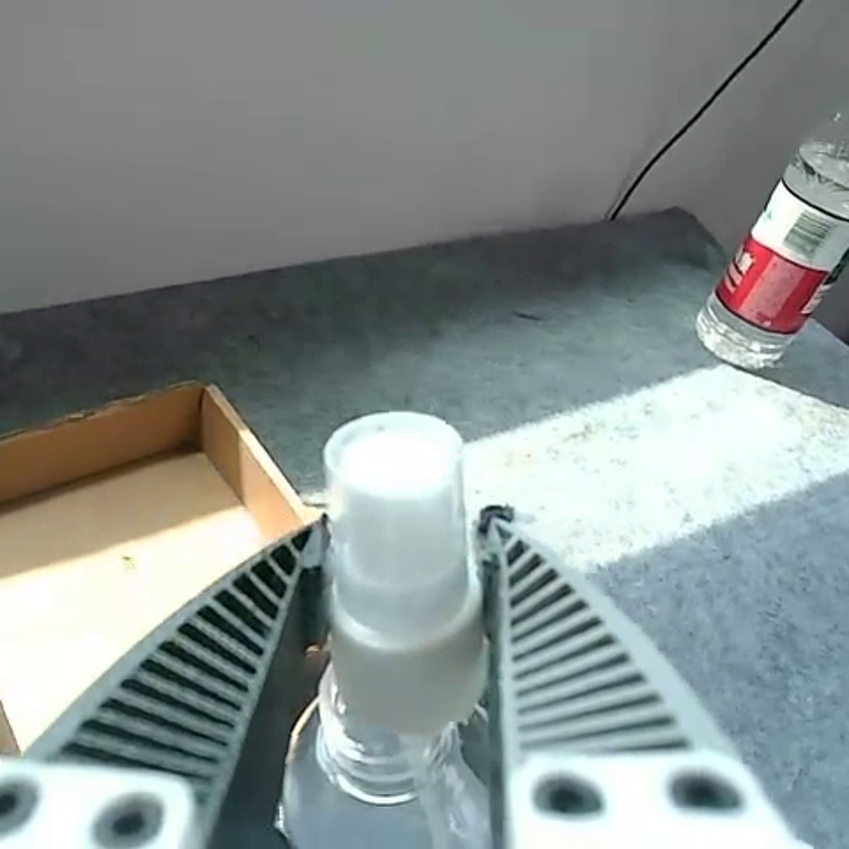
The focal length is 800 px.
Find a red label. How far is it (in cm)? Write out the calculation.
Pixel: (768, 290)
Edges: (754, 324), (783, 258)
Size in the image = √((783 - 754)² + (324 - 258)²) = 72 px
Real size ≈ 4.9 cm
Depth = focal length · real size / size in the image = 800 · 4.9 / 72 = 54.4 cm
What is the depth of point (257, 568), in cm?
12.0
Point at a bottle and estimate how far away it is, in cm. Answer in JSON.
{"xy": [846, 175], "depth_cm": 49.1}
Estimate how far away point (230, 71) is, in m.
0.439
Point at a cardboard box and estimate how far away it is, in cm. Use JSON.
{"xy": [55, 540], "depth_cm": 37.1}
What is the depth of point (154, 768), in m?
0.084
